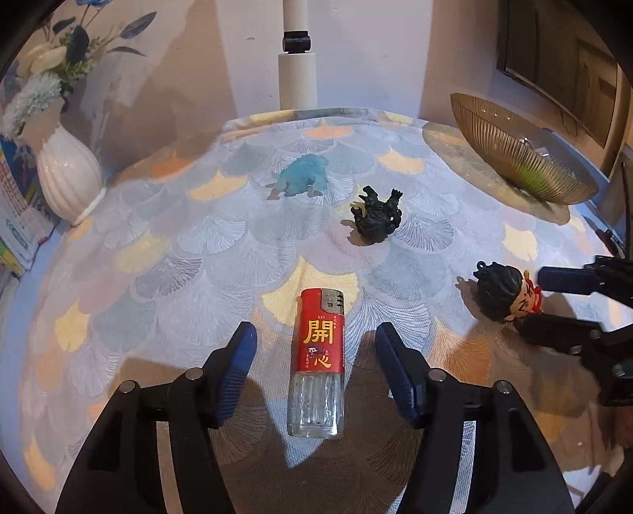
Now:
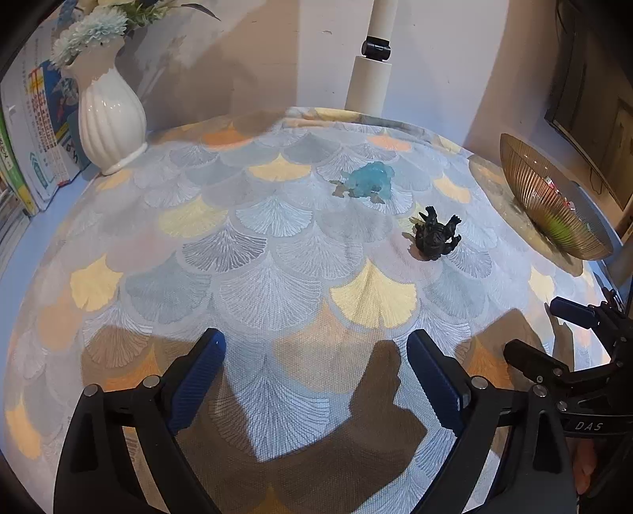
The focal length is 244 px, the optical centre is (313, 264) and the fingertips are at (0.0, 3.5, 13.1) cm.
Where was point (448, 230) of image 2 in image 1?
[389, 207]
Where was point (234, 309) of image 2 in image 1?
[176, 329]
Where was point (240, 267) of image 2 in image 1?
[178, 289]
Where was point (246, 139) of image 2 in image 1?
[188, 163]
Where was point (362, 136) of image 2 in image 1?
[298, 132]
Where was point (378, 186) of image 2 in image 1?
[311, 179]
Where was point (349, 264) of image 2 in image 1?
[281, 266]
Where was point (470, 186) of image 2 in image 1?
[423, 155]
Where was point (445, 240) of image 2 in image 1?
[386, 219]
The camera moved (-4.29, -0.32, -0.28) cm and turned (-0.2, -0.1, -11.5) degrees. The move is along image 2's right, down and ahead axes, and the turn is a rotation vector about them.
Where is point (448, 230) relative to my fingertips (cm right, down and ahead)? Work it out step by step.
In image 1: (389, 207)
Lens distortion: too large to triangulate
Depth by eye ≈ 16.1 cm
Right of the camera ≈ 10.1 cm
Down from the camera ≈ -2.5 cm
From the fingertips = (right, down, depth) - fingertips = (10.1, -2.5, 16.1) - (0.0, 3.5, 13.1) = (10.1, -6.0, 3.0) cm
Between the fingers? no
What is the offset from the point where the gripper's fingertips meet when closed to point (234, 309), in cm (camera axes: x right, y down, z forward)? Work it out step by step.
In image 1: (176, 329)
Lens distortion: too large to triangulate
Depth by eye ≈ 12.5 cm
Right of the camera ≈ -4.3 cm
Down from the camera ≈ 2.4 cm
From the fingertips = (right, down, depth) - fingertips = (-4.3, 2.4, 12.5) - (0.0, 3.5, 13.1) = (-4.3, -1.1, -0.6) cm
Between the fingers? maybe
